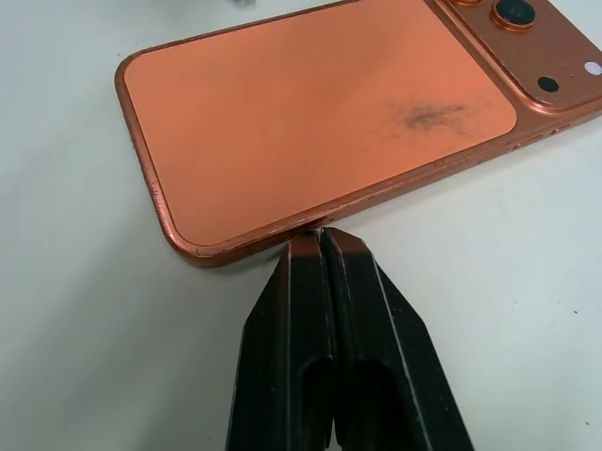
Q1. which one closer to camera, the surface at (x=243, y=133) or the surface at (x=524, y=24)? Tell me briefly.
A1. I'd say the surface at (x=243, y=133).

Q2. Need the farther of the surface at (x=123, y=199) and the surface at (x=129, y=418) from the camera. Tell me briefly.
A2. The surface at (x=123, y=199) is the more distant one.

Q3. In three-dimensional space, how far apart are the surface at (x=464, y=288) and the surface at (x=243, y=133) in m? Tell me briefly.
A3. Approximately 0.076 metres.

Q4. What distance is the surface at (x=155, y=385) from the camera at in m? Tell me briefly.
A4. Looks like 0.089 metres.

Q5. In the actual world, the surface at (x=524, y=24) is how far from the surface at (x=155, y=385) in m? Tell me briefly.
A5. Best guess: 0.163 metres.

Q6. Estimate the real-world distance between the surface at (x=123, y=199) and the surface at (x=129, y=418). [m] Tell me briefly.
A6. Close to 0.059 metres.

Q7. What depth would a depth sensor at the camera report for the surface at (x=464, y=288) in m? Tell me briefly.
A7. The camera is 0.103 metres from the surface at (x=464, y=288).

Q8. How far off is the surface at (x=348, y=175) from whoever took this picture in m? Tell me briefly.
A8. Roughly 0.100 metres from the viewpoint.

